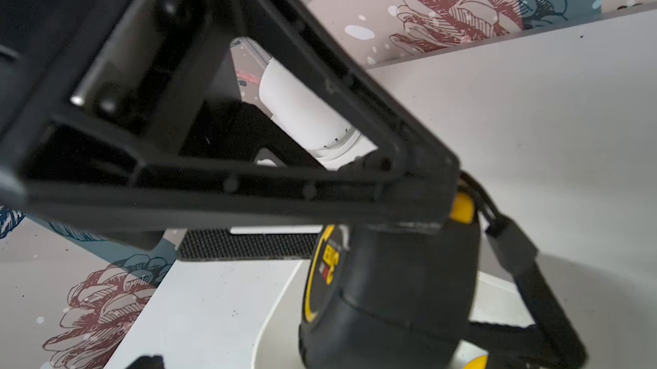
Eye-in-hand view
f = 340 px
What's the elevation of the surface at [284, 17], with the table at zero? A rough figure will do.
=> around 0.28 m
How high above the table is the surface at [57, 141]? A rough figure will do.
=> around 0.30 m
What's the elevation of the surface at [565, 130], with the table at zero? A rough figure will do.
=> around 0.00 m
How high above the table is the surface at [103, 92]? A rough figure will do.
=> around 0.30 m
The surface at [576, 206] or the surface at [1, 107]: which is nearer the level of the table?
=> the surface at [576, 206]
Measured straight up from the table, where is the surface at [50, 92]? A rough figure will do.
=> around 0.30 m
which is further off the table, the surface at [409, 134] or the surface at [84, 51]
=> the surface at [84, 51]
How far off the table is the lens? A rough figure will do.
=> around 0.30 m
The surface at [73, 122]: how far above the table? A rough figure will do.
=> around 0.30 m
